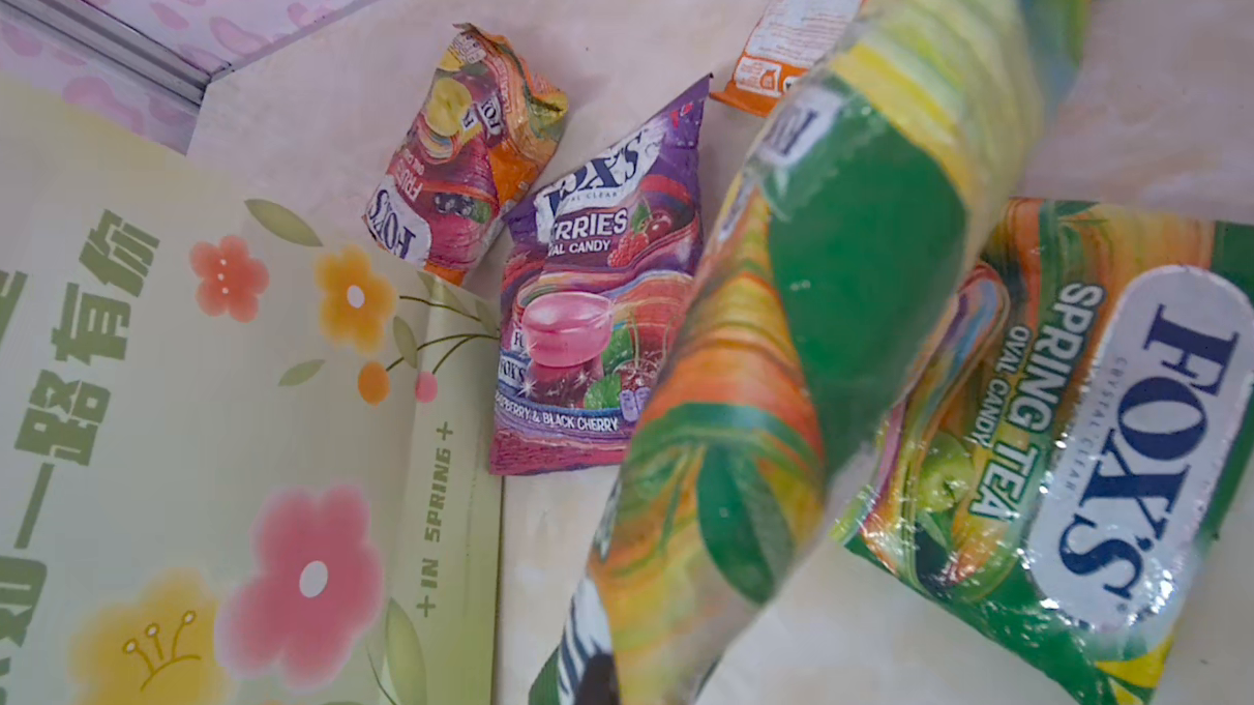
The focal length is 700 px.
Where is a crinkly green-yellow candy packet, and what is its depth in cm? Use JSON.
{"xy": [1073, 430], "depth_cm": 20.1}
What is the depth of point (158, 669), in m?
0.21
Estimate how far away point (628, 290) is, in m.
0.29
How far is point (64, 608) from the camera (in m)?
0.20
